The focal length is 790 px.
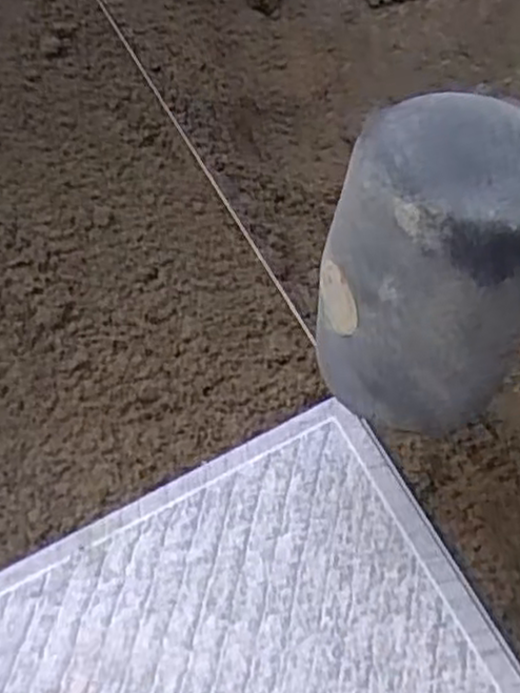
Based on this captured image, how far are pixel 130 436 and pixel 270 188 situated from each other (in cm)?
24.4

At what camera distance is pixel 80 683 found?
42.8 cm

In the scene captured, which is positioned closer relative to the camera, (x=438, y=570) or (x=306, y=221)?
(x=438, y=570)

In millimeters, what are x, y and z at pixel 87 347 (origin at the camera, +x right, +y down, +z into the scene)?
(-113, -1, 534)

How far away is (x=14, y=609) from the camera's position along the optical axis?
44.9 centimetres

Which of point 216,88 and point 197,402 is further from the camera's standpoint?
point 216,88

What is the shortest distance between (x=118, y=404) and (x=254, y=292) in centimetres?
11.4

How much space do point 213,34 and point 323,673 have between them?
1.953 feet

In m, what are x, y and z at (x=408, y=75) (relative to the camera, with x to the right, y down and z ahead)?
(0.153, -0.278, 0.778)

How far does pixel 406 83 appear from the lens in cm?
77.5

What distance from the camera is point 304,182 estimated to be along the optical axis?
68.4 cm

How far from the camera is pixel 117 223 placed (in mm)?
581

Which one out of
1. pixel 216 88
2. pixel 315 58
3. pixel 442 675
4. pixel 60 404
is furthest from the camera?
pixel 315 58

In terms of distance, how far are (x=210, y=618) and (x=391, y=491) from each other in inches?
4.59

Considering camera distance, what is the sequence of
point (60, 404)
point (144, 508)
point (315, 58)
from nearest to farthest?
point (144, 508)
point (60, 404)
point (315, 58)

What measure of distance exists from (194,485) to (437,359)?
8.40 inches

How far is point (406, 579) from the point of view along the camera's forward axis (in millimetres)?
435

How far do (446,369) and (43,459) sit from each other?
287 millimetres

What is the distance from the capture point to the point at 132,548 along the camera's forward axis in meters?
0.457

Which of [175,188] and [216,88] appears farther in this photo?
[216,88]

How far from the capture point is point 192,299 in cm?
53.8

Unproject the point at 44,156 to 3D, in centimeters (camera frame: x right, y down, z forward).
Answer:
(-17.0, -15.1, 62.1)

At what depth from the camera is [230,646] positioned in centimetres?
42.9
